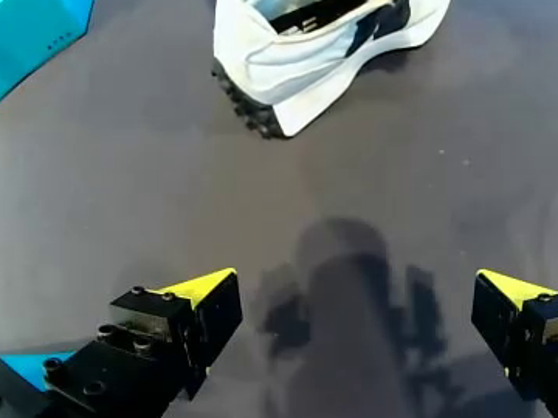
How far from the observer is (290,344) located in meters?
0.232

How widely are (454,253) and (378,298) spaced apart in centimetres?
6.7

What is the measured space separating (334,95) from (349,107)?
1.9 centimetres

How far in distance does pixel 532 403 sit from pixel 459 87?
0.295m

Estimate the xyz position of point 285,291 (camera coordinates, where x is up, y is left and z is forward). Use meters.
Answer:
(-0.062, -0.003, 0.242)

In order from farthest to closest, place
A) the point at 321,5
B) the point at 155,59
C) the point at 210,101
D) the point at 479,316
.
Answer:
the point at 155,59 > the point at 210,101 > the point at 321,5 > the point at 479,316

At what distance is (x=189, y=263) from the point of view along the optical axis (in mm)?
262

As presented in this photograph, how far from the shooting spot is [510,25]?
24.9cm

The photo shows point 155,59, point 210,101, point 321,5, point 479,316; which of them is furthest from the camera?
point 155,59

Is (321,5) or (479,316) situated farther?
(321,5)

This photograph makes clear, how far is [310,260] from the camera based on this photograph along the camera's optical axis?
243 mm

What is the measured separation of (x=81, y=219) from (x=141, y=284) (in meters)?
0.101

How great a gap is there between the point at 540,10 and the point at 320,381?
46.3cm

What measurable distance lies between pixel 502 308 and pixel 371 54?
0.805 ft

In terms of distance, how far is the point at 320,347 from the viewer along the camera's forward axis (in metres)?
0.228

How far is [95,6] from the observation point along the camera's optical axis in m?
0.391

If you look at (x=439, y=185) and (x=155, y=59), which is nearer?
(x=439, y=185)

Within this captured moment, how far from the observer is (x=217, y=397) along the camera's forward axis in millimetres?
233

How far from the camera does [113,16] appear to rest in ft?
1.212

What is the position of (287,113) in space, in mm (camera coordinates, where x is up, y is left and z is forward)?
(75, -6, 253)

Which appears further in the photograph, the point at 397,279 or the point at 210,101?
the point at 210,101

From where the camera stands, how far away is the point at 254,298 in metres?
0.245

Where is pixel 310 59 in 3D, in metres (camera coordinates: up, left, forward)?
(0.103, -0.019, 0.209)
